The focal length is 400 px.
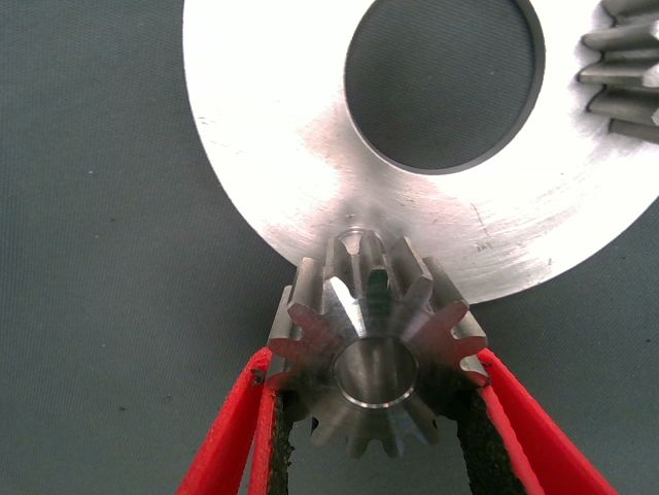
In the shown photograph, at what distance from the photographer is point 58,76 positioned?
0.384 feet

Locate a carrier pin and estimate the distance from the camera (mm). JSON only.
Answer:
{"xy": [376, 372], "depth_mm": 75}

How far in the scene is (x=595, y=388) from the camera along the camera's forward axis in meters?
0.146

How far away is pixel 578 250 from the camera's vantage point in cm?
11.9

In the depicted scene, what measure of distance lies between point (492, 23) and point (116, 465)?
22.5cm

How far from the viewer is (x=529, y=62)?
105 mm

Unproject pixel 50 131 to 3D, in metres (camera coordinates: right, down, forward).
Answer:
(-0.088, -0.039, 0.124)

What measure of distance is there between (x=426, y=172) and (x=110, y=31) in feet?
0.323

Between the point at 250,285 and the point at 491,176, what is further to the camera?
the point at 250,285

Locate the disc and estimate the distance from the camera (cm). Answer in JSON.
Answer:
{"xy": [278, 134], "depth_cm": 11.3}

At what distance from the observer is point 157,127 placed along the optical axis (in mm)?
119

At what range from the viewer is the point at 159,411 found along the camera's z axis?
16.6 centimetres

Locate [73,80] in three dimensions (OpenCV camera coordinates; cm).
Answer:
(-7.6, -5.2, 11.7)

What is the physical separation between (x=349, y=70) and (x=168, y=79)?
0.052m

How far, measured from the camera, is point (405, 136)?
11.5 centimetres

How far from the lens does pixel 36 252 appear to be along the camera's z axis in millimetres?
141

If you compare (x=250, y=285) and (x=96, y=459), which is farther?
(x=96, y=459)

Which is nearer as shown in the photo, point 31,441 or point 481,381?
point 481,381

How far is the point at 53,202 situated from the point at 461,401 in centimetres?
14.0
